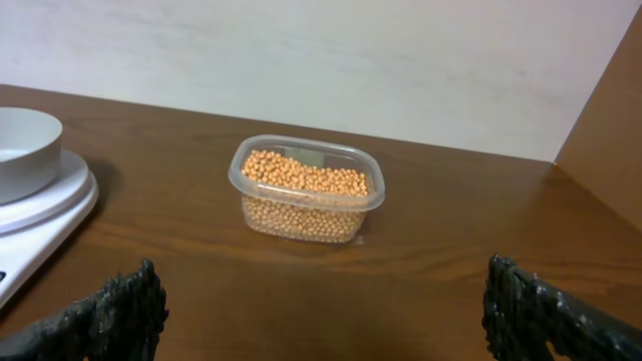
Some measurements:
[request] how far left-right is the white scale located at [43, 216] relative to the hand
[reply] left by 0.237m
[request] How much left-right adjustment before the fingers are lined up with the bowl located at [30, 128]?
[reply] left by 0.285m
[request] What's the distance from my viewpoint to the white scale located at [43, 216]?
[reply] 0.277m
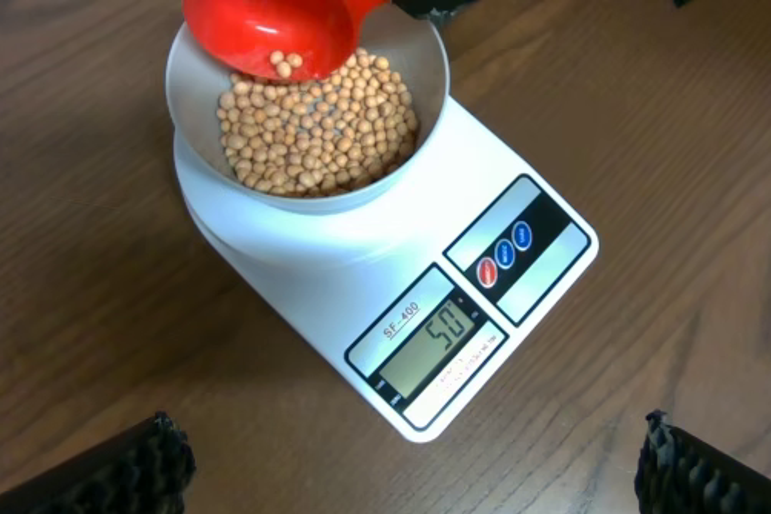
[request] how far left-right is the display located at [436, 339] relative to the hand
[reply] right by 0.009m
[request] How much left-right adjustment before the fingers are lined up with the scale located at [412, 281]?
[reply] left by 0.003m
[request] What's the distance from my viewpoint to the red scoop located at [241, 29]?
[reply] 0.201m
